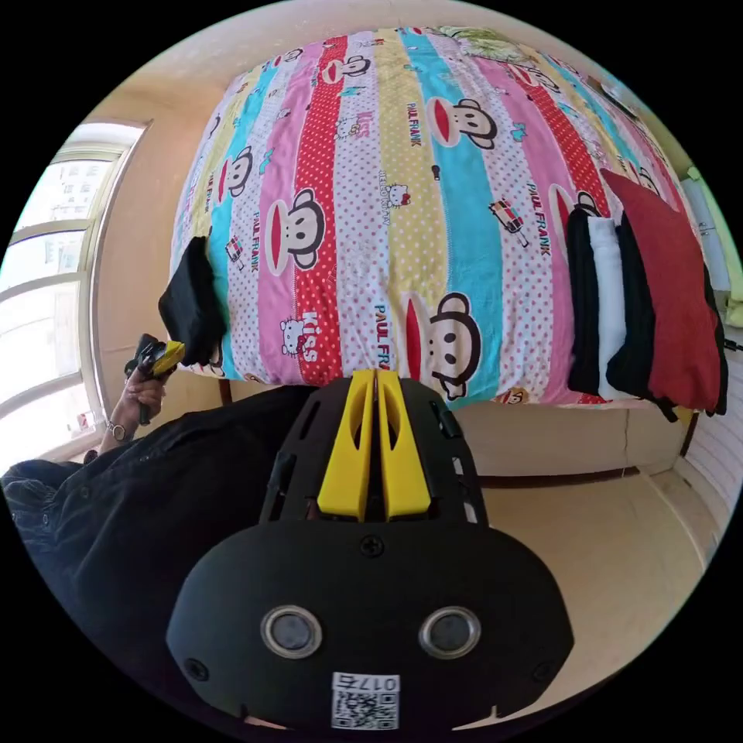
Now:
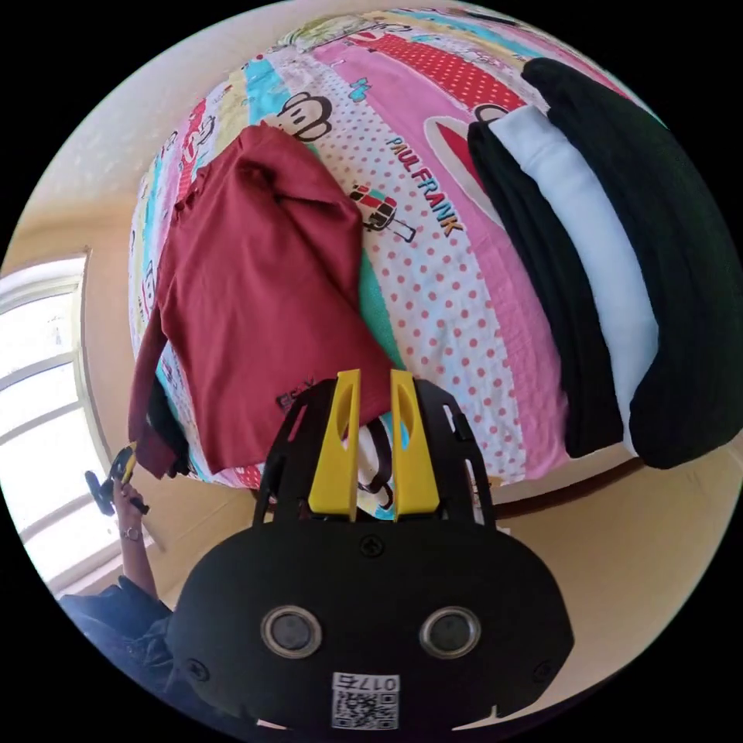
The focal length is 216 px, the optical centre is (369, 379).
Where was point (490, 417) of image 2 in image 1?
[538, 352]
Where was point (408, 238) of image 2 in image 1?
[523, 245]
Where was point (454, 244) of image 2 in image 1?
[544, 260]
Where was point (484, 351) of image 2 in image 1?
[543, 317]
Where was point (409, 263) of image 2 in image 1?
[520, 258]
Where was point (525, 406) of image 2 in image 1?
[555, 353]
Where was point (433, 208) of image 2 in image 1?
[540, 237]
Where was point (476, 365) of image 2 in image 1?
[538, 322]
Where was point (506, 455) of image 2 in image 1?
[539, 377]
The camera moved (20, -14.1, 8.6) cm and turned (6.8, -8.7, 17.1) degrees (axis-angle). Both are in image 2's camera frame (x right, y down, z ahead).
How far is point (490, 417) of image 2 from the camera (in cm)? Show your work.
Same point in image 1: (538, 352)
Lens distortion: too large to triangulate
Depth: about 18.8 cm
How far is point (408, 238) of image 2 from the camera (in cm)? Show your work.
Same point in image 1: (523, 245)
Lens distortion: too large to triangulate
Depth: about 19.1 cm
